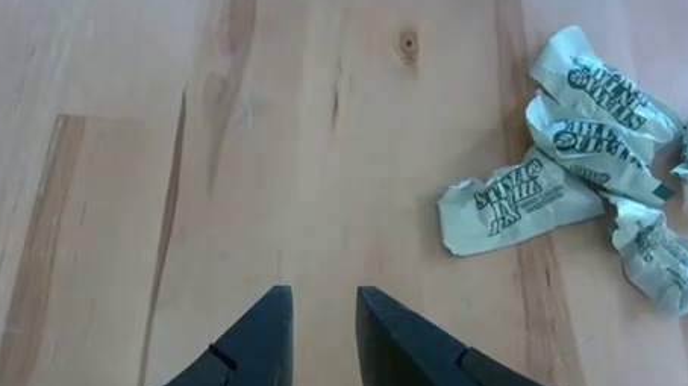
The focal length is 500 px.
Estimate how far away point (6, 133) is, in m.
0.172
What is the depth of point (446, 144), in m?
0.179
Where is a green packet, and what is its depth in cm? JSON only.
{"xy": [596, 147], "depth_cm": 17.0}
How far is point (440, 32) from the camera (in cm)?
19.5
